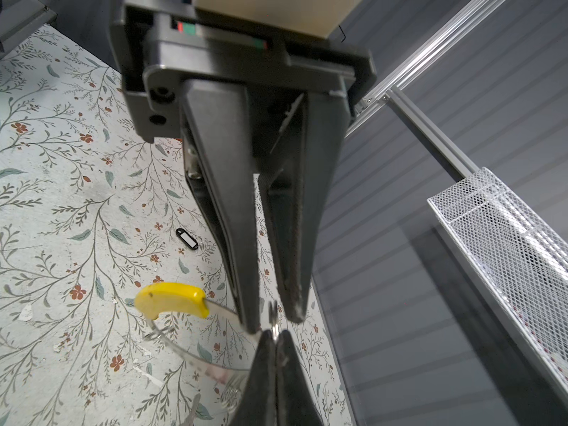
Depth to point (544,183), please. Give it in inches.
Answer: 18.7in
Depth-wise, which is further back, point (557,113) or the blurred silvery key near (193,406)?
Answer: point (557,113)
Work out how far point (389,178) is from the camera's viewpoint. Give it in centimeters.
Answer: 68.6cm
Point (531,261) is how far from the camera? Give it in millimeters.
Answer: 387mm
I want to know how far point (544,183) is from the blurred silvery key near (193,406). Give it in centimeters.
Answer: 70.0cm
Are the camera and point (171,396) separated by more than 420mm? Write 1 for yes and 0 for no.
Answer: 0
